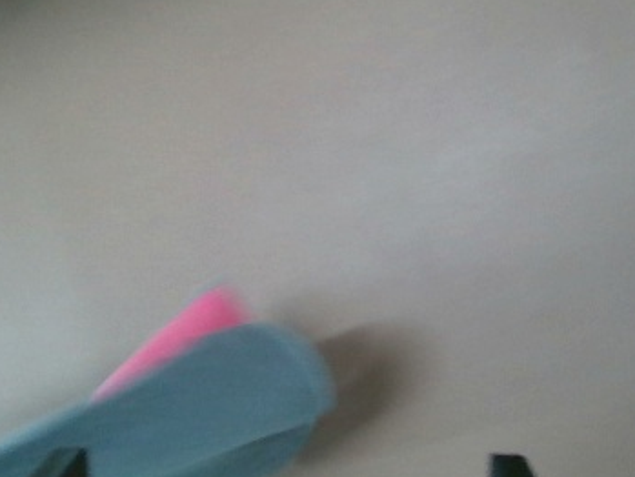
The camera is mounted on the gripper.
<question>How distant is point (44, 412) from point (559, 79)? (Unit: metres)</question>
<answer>That's roughly 0.515 m.</answer>
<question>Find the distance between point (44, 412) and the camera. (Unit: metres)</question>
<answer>Close to 0.641 m.</answer>
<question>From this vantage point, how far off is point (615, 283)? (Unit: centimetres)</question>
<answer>That's 44.6 cm.</answer>
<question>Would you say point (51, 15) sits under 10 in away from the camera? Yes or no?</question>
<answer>no</answer>
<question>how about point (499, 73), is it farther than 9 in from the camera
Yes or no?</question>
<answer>yes</answer>
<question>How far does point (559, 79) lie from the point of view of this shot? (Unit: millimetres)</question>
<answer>I'd estimate 457 mm.</answer>
